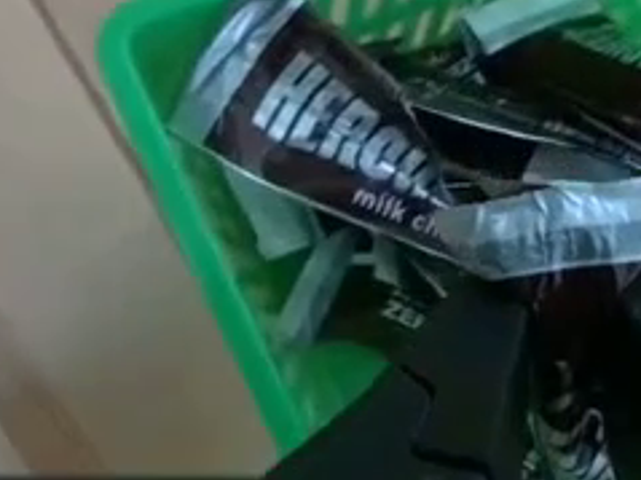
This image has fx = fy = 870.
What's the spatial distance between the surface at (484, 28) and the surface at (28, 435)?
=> Somewhere around 119 millimetres.
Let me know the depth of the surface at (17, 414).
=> Looks like 185 millimetres.
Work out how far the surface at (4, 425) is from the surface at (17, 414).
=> Roughly 3 millimetres in a straight line.
